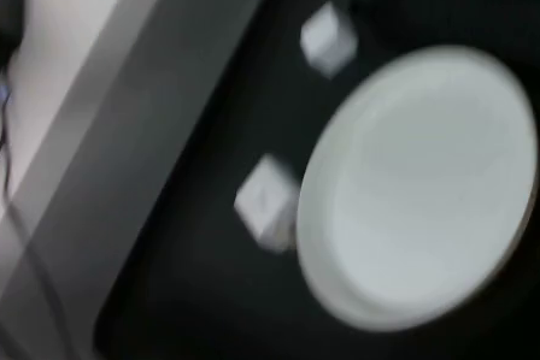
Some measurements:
To centre the plate at pixel (x=418, y=196) in a zoomed-in view, which direction should the image itself be dragged, left or right? -> left
Which would hide a larger part of the camera image when carried close to the lens, the plate at pixel (x=418, y=196) or the white block at pixel (x=329, y=40)? -> the plate
